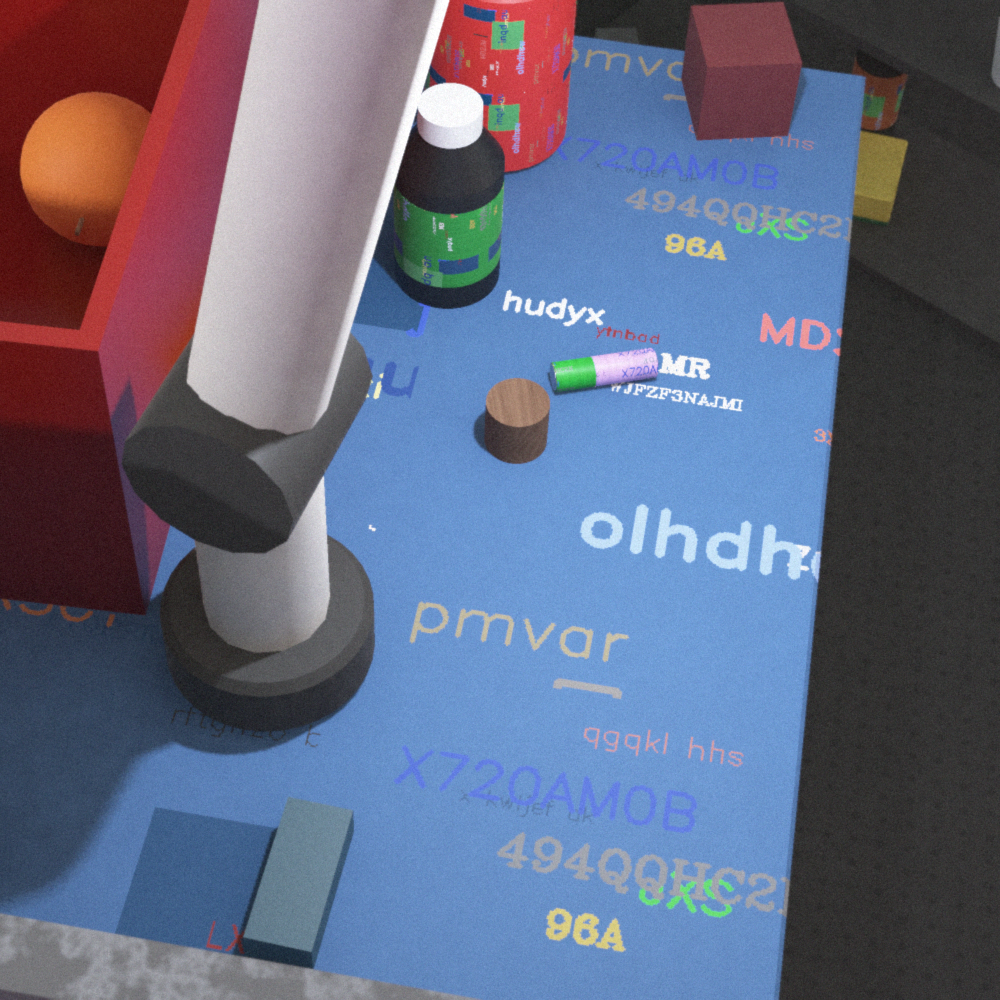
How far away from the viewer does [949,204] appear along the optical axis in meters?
2.271

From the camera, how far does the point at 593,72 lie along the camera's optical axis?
110.6cm

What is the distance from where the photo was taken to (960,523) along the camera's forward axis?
2.008 m

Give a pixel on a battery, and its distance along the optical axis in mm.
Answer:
(603,369), 955 mm

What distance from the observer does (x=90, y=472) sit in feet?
2.620

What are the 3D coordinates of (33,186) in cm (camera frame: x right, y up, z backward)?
(-22.3, 15.0, -96.4)

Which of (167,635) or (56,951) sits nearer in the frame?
(56,951)

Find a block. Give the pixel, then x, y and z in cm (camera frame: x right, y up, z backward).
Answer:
(299, 883), at (-7.7, -14.8, -78.0)

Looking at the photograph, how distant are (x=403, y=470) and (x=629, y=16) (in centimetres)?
164.2

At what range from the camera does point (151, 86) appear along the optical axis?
1.022m

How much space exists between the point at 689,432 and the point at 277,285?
34.7cm

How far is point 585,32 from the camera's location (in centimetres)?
245.4

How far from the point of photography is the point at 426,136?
926mm

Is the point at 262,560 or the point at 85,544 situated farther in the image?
the point at 85,544

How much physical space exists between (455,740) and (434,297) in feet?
0.811

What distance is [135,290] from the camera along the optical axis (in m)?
0.788

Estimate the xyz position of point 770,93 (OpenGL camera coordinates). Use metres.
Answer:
(0.141, 0.212, -1.055)

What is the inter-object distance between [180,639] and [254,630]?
0.036 metres
